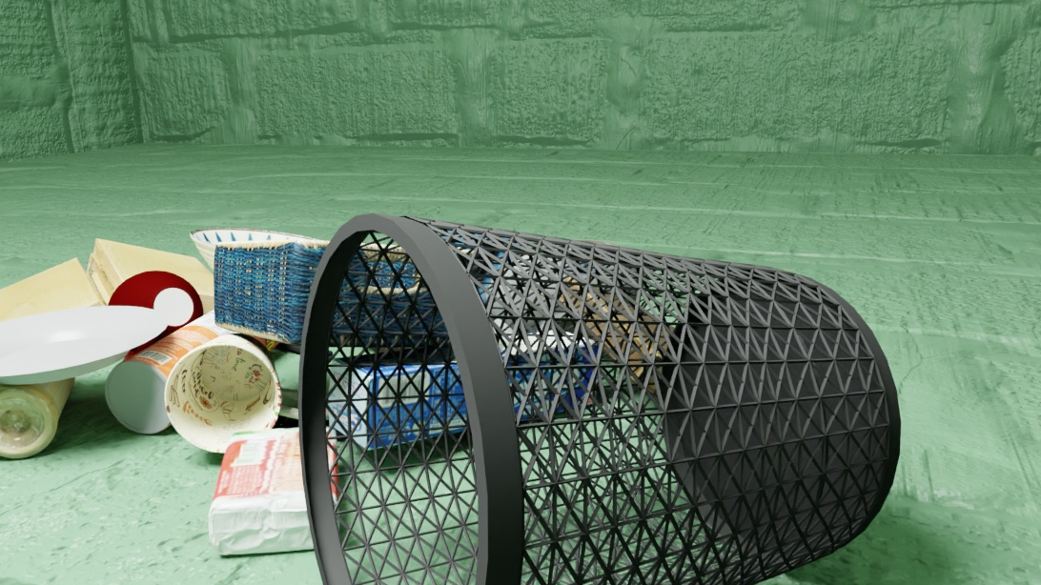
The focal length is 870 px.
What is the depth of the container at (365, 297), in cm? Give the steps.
Edge pixels: (214, 312), (440, 313)
Actual span parallel to the image plane ≈ 17.2 cm
Apparent span = √((440 - 214)² + (313 - 312)²) = 226 px
Distance from the camera = focal length · actual span / apparent span = 870 · 17.2 / 226 = 66.2 cm
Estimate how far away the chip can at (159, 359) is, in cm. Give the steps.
Edge pixels: (212, 311), (131, 430)
Actual span parallel to the image plane ≈ 12.8 cm
Apparent span = √((212 - 131)² + (430 - 311)²) = 144 px
Distance from the camera = focal length · actual span / apparent span = 870 · 12.8 / 144 = 77.3 cm
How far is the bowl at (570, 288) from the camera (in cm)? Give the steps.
Edge pixels: (479, 290), (665, 298)
Actual span parallel to the image plane ≈ 17.4 cm
Apparent span = √((665 - 479)² + (298 - 290)²) = 186 px
Distance from the camera = focal length · actual span / apparent span = 870 · 17.4 / 186 = 81.4 cm
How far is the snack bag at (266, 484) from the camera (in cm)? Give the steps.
Edge pixels: (260, 431), (260, 553)
Actual span parallel to the image plane ≈ 7.9 cm
Apparent span = 553 - 431 = 122 px
Distance from the camera = focal length · actual span / apparent span = 870 · 7.9 / 122 = 56.3 cm
